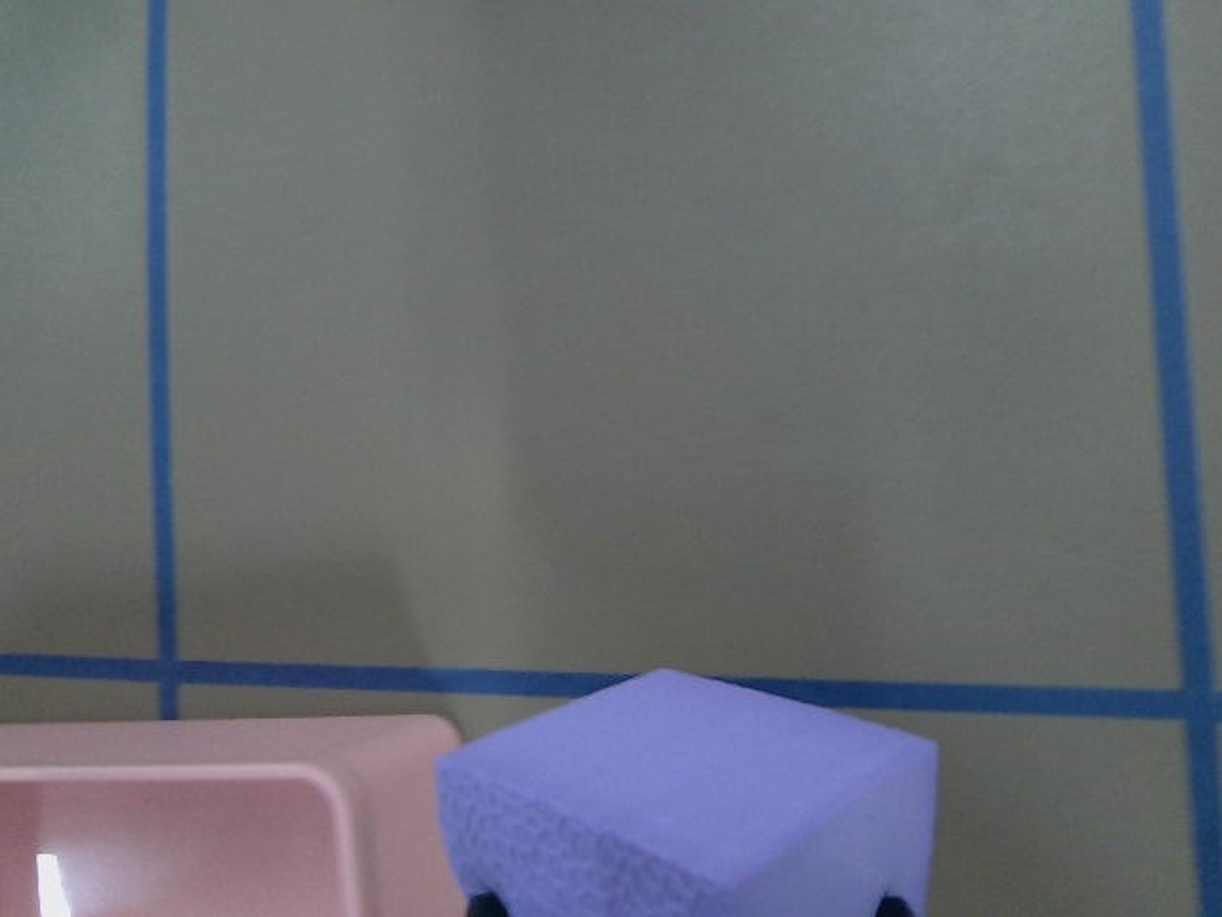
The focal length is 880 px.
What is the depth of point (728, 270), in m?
0.328
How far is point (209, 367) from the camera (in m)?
0.384
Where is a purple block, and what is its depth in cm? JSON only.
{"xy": [673, 793], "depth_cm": 13.8}
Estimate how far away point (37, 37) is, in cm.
41.4
